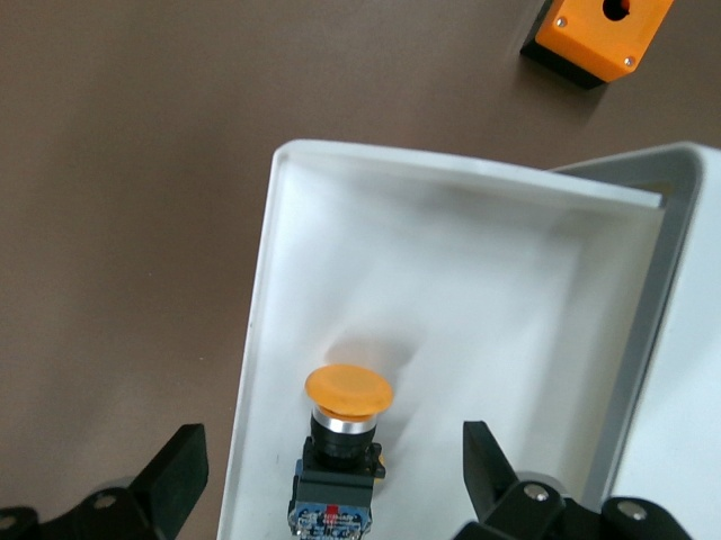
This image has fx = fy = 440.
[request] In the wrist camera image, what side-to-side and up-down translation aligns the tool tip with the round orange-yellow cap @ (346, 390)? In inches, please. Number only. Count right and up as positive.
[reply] [0.2, 0.3]
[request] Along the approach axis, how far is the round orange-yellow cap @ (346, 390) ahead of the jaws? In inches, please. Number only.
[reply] 0.8
